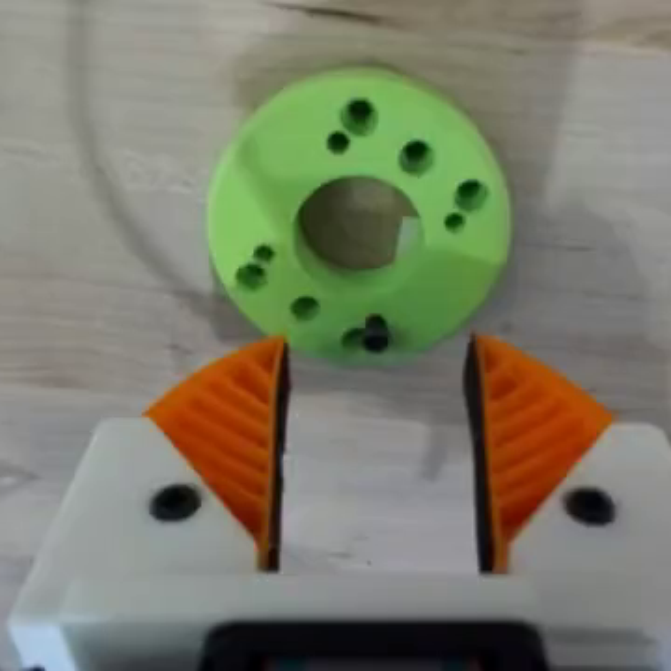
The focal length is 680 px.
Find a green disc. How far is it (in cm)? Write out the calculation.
Pixel: (355, 123)
Edge pixels: (231, 145), (490, 290)
Size in pixels = sqrt((490 - 231)^2 + (290 - 145)^2) = 297 px
Actual size ≈ 8.6 cm
Distance from the camera = focal length * actual size / size in pixels = 680 * 8.6 / 297 = 19.7 cm
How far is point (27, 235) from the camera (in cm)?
22.2
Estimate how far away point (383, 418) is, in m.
0.256
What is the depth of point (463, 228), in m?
0.198
